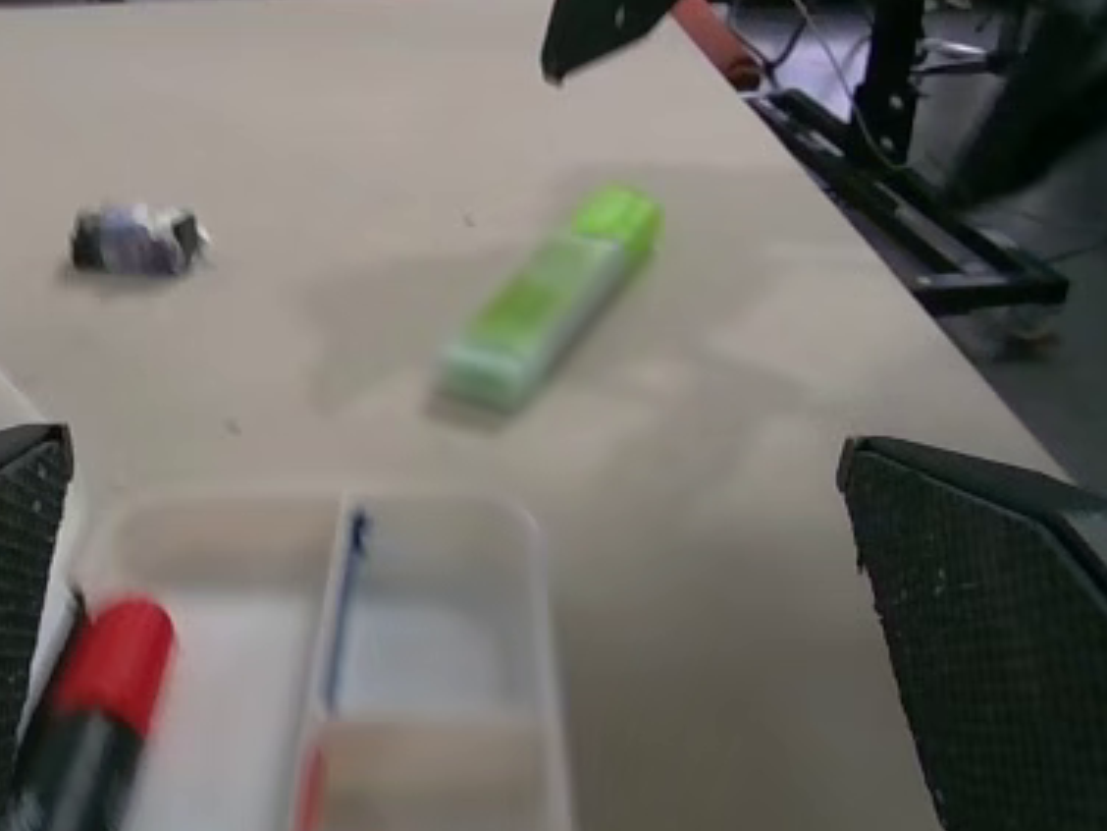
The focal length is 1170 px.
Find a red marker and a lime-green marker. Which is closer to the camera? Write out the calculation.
Red marker: pixel (92, 723), depth ≈ 18.7 cm
Lime-green marker: pixel (504, 355), depth ≈ 29.2 cm
Depths: 18.7 < 29.2
Closer: red marker
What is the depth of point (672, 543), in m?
0.243
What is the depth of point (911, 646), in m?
0.092
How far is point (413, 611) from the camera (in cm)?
22.4
